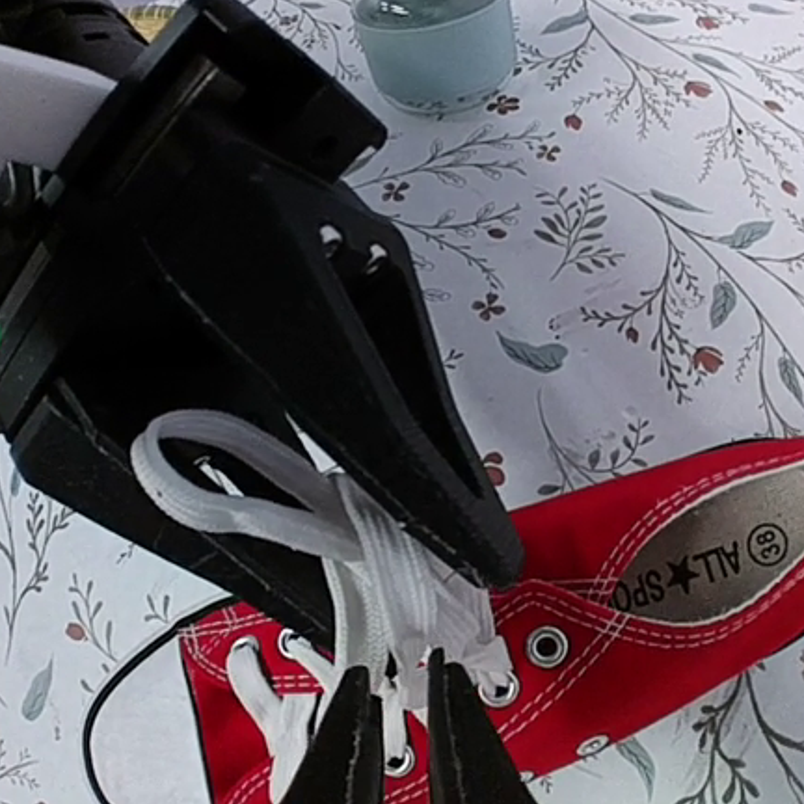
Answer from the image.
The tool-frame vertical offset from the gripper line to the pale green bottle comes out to 124 mm up.
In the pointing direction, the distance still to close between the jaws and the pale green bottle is 247 mm.
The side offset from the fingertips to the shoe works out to 79 mm to the right.
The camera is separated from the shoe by 166 mm.
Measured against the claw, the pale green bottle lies right.
